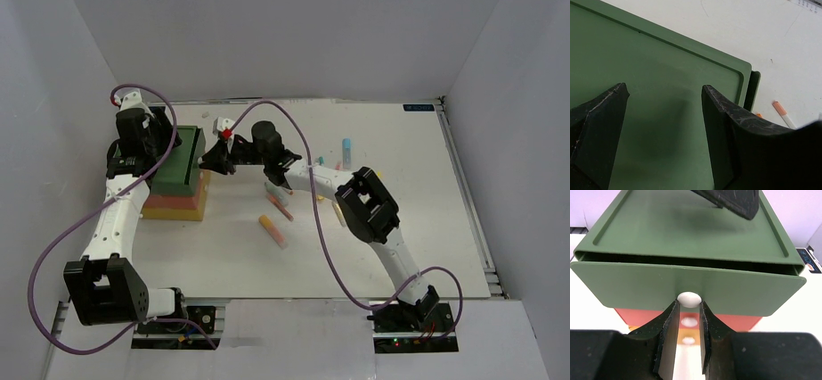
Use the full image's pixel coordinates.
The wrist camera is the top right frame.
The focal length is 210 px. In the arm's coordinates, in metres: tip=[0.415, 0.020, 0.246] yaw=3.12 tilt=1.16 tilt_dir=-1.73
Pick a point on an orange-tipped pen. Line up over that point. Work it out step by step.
Orange-tipped pen: at (780, 111)
Going straight down, the gripper lands at: (659, 91)
Error right in the picture ≈ 0.312 m
Error up in the picture ≈ -0.003 m
Picture right, in the arm's axes = (cos(yaw), sin(yaw)) = (cos(3.12), sin(3.12)) = (-1.000, 0.022)
Picture up, in the arm's axes = (-sin(yaw), cos(yaw)) = (-0.022, -1.000)
Move = error right * picture right + error up * picture up = 0.312 * (-1.000, 0.022) + (-0.003) * (-0.022, -1.000) = (-0.312, 0.010) m
Target = tip + move = (0.415, 0.020) + (-0.312, 0.010) = (0.103, 0.030) m
Length of the move = sqrt((-0.312)^2 + 0.010^2) = 0.312 m
Already lined up (within 0.02 m)? 0.312 >= 0.02, so no
